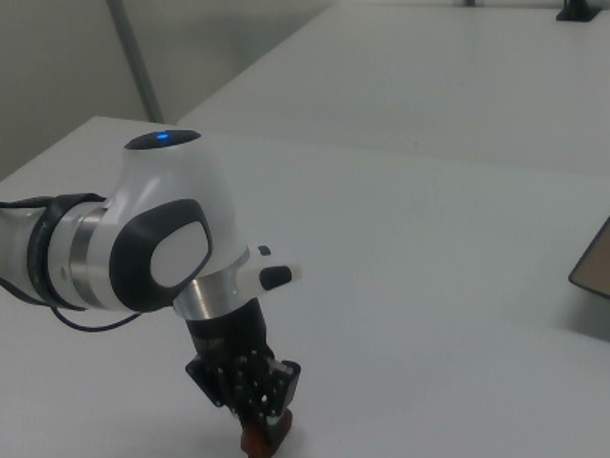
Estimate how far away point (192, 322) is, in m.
0.898
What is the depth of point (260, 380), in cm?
93.1
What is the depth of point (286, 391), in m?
0.918
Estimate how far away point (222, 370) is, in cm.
93.4
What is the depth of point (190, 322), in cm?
89.8
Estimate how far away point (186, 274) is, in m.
0.792
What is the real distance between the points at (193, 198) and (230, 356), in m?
0.176
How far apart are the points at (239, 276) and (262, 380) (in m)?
0.130
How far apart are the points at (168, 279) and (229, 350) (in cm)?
14.8
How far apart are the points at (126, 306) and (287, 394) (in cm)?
22.7
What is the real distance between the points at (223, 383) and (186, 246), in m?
0.218
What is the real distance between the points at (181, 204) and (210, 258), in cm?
7.1
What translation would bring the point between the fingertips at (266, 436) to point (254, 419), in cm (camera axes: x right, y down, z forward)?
-1.4, -1.7, 0.4
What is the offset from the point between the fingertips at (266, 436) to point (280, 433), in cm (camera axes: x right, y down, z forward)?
1.7, -0.9, -2.2
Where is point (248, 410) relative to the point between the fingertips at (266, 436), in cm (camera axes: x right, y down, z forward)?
-1.9, -2.9, -0.6
